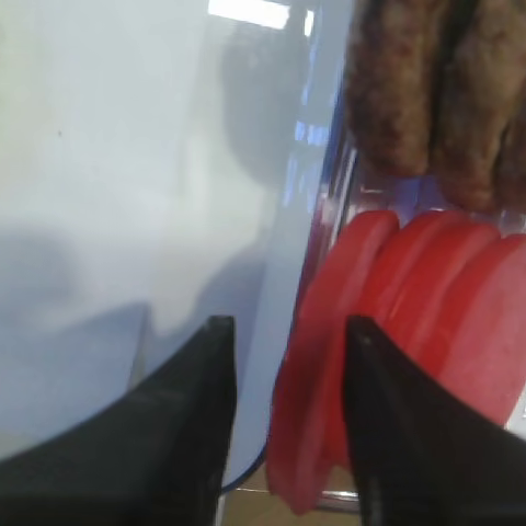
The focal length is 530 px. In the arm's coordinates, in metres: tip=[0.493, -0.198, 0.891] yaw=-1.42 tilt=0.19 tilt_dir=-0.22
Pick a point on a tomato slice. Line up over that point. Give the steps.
Tomato slice: at (298, 468)
Going straight down, the gripper lands at: (278, 281)
Error right in the image ≈ 0.002 m
Error up in the image ≈ -0.029 m
Image right, in the arm's axes = (cos(yaw), sin(yaw)) = (cos(-1.42), sin(-1.42)) = (0.150, -0.989)
Image up, in the arm's axes = (-sin(yaw), cos(yaw)) = (0.989, 0.150)
Move = error right · image right + error up · image up = 0.002 · (0.150, -0.989) + (-0.029) · (0.989, 0.150) = (-0.028, -0.006) m
New position = tip + move = (0.493, -0.198) + (-0.028, -0.006) = (0.465, -0.204) m
Distance to move = √((-0.028)² + (-0.006)²) = 0.029 m
Already lined up (within 0.02 m)? 0.029 ≥ 0.02, so no
